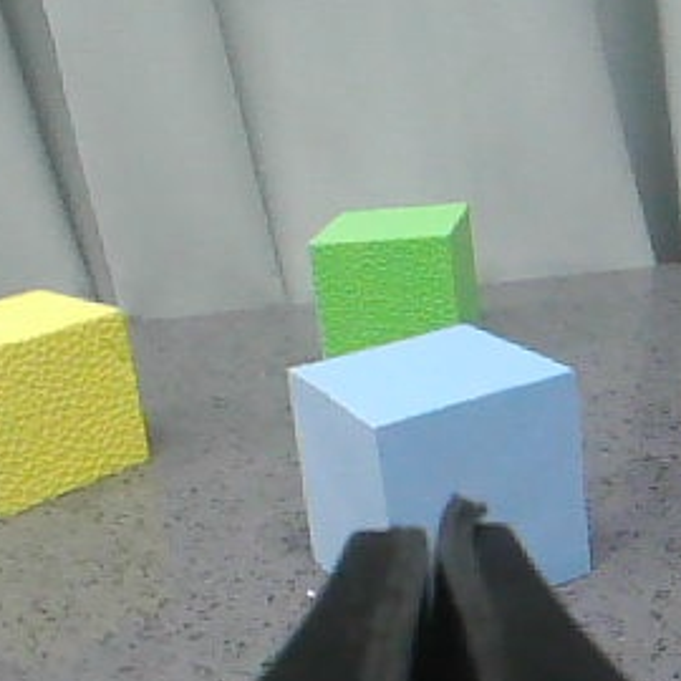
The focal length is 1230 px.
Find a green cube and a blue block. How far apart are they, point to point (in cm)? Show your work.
Green cube: pixel (394, 268), depth ~ 51.0 cm
Blue block: pixel (407, 424), depth ~ 30.6 cm
Gap across the image ~ 4.8 cm
Depth gap = 51.0 - 30.6 = 20.4 cm
Total distance = sqrt(gap across the image**2 + depth gap**2) = sqrt(4.8**2 + 20.4**2) = 21.0 cm
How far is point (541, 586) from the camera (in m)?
0.106
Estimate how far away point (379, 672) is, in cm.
8.9
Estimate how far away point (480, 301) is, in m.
0.621
